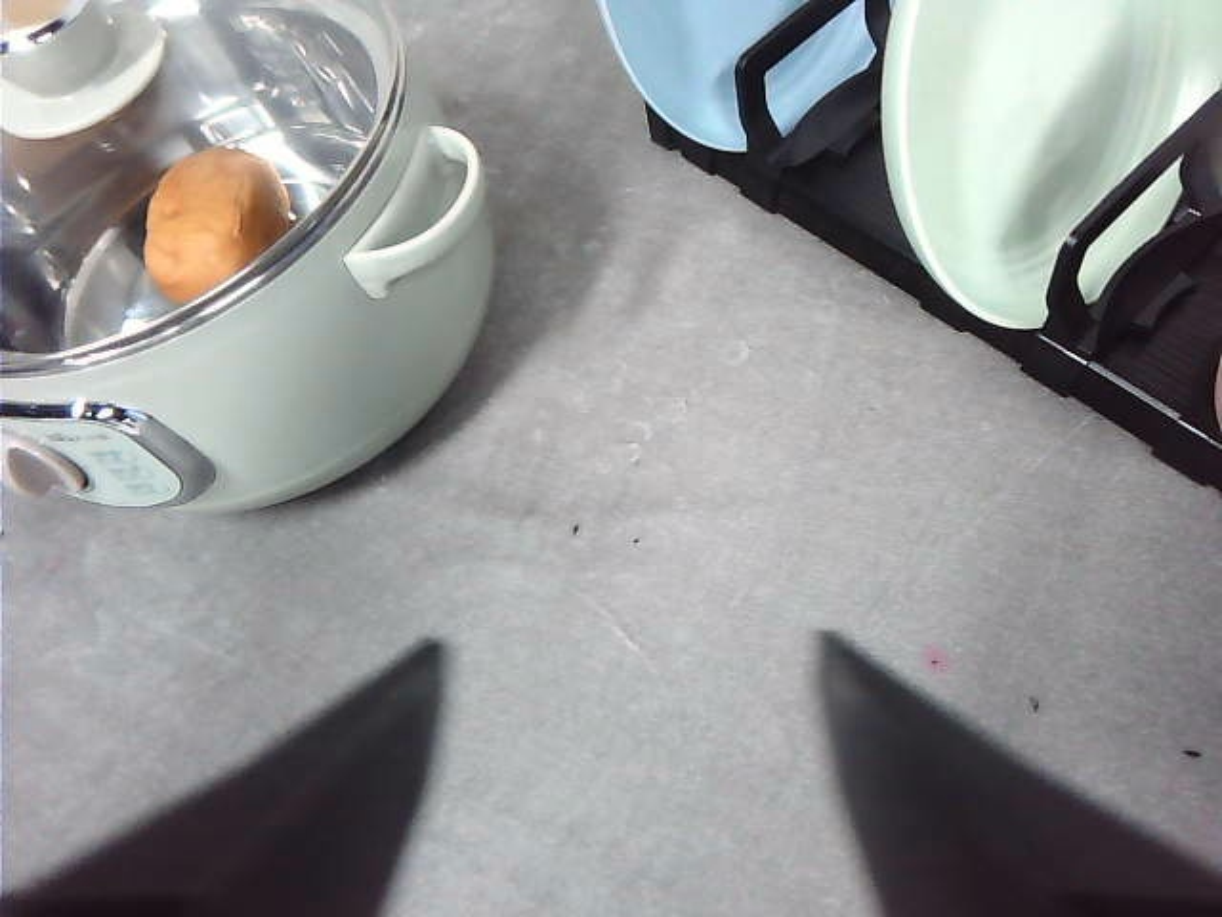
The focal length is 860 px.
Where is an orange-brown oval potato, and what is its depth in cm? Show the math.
Pixel: (218, 209)
Edges: (145, 257), (275, 174)
Span in the image = sqrt((275 - 145)^2 + (257 - 174)^2) = 154 px
True span: about 7.1 cm
Distance = focal length * true span / span in the image = 860 * 7.1 / 154 = 39.6 cm
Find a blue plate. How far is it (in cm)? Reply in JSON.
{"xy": [680, 46], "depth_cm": 42.6}
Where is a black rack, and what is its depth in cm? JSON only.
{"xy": [1135, 354], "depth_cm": 38.0}
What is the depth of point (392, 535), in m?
0.402
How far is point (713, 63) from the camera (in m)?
0.443
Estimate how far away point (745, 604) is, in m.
0.358
